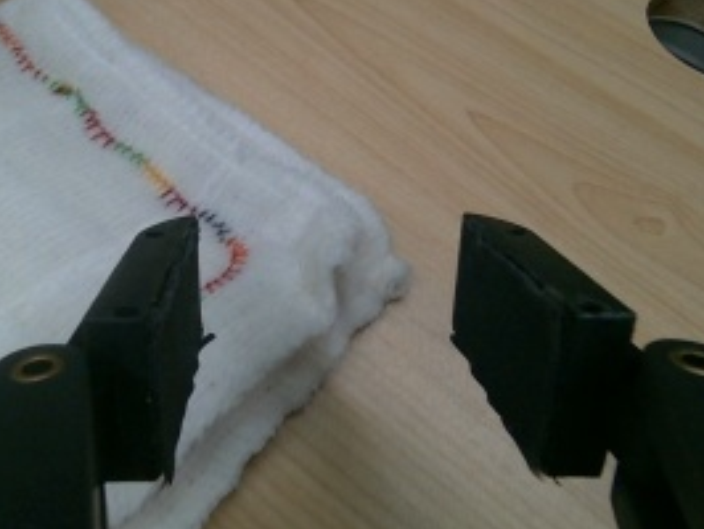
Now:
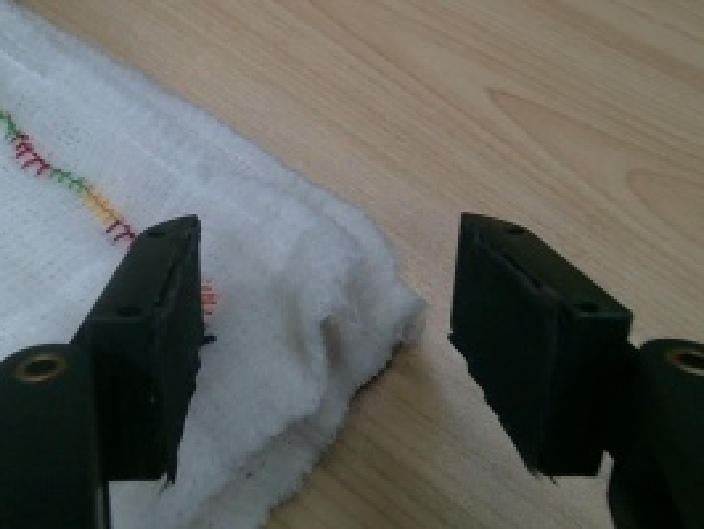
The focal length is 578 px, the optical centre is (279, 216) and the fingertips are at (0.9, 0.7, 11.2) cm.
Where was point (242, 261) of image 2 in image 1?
[268, 227]
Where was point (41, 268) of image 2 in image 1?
[109, 220]
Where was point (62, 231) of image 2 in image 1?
[125, 193]
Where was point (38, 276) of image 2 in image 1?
[106, 226]
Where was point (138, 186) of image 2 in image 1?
[187, 163]
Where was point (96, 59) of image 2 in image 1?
[154, 59]
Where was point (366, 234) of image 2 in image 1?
[367, 213]
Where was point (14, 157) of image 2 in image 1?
[85, 129]
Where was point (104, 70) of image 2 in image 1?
[160, 68]
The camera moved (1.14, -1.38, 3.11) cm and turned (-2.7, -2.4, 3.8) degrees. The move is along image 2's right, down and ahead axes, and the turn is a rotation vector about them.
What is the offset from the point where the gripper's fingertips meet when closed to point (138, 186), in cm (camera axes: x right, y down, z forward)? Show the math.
Same point in image 1: (187, 163)
Lens distortion: small
Corrected for the turn = (187, 163) rotated by (2.7, 2.4, -3.8) degrees = (207, 141)
Shift in x = 207 - 138 = 69 px
Pixels from centre = 207 - 279 = -72 px
Depth = (focal length * move right - pixels from centre * move ahead) / shift = (578 * 1.14 - (-72) * 3.11) / 69 = (658.92 - (-223.92)) / 69 = 882.84 / 69 = 12.8 cm
Right of the camera = (x - centre x) * depth / focal length = (138 - 279) * 12.8 / 578 = -3.1 cm
Down from the camera = (y - centre y) * depth / focal length = (186 - 216) * 12.8 / 578 = -0.7 cm
Offset = (right, down, depth) - fingertips = (-3.1, -0.7, 12.8) - (0.9, 0.7, 11.2) = (-4.0, -1.4, 1.6) cm
Would the fingertips close on that exact spot? no
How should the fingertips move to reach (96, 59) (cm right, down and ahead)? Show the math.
Same point in image 1: (154, 59)
Lens distortion: small
Corrected for the turn = (154, 59) rotated by (2.7, 2.4, -3.8) degrees = (167, 39)
Shift in x = 167 - 96 = 71 px
Pixels from centre = 167 - 279 = -112 px
Depth = (focal length * move right - pixels from centre * move ahead) / shift = (578 * 1.14 - (-112) * 3.11) / 71 = (658.92 - (-348.32)) / 71 = 1007.24 / 71 = 14.2 cm
Right of the camera = (x - centre x) * depth / focal length = (96 - 279) * 14.2 / 578 = -4.5 cm
Down from the camera = (y - centre y) * depth / focal length = (59 - 216) * 14.2 / 578 = -3.9 cm
Offset = (right, down, depth) - fingertips = (-4.5, -3.9, 14.2) - (0.9, 0.7, 11.2) = (-5.4, -4.6, 3.0) cm
Would the fingertips close on that exact spot? no
